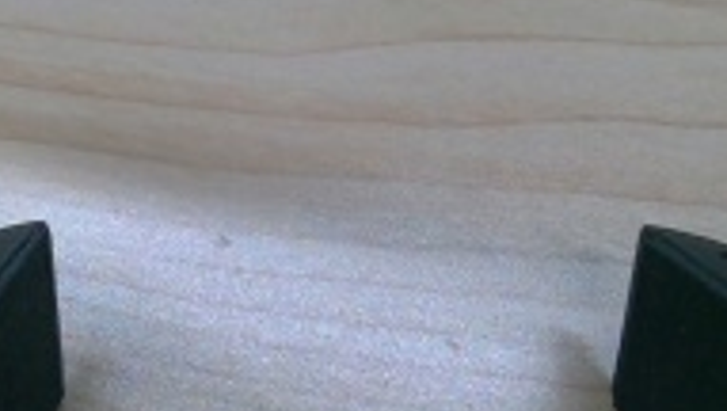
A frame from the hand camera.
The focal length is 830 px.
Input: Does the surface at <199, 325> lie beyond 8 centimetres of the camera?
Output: Yep.
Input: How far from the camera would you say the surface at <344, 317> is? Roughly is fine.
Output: About 11 centimetres.
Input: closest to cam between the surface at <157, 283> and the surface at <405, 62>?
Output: The surface at <157, 283>.
